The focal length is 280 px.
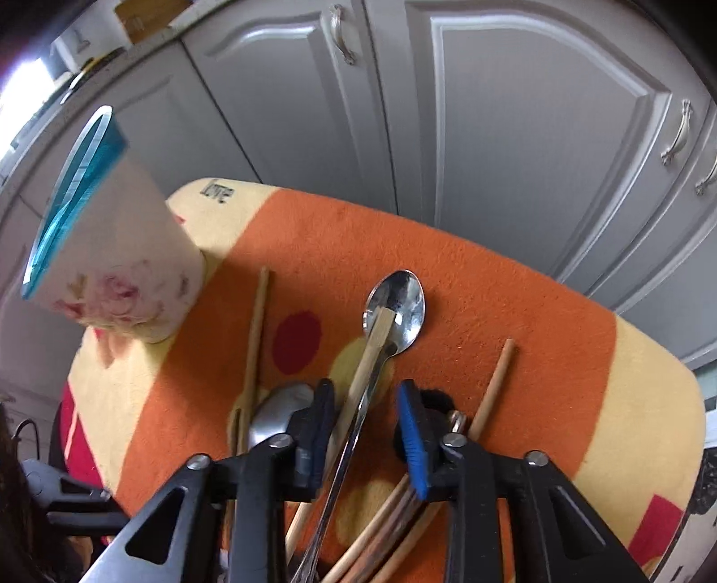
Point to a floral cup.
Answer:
(117, 278)

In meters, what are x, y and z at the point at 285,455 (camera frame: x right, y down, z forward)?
(-0.023, 0.042, 0.075)

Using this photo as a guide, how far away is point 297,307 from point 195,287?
0.283ft

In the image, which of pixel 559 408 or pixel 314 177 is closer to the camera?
pixel 559 408

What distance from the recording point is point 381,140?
1.349ft

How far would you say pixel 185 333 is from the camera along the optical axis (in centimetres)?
16.7

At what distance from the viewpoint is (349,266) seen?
0.161 m

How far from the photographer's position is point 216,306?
16.9 centimetres

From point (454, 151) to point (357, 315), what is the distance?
36.3 centimetres

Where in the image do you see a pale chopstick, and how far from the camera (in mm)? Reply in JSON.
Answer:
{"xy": [372, 354], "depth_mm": 131}

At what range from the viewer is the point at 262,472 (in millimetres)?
64

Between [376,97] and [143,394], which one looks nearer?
[143,394]

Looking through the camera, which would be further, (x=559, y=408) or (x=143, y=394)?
(x=143, y=394)

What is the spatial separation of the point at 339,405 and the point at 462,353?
66 mm

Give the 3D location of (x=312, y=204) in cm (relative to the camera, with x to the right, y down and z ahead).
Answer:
(-3.5, -8.3, 18.7)

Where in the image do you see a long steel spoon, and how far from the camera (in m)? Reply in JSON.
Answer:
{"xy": [397, 310], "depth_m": 0.138}

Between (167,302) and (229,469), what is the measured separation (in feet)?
0.434

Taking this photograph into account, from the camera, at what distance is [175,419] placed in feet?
0.471

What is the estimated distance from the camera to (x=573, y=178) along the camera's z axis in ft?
0.866

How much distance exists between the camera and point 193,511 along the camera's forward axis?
4.7 cm
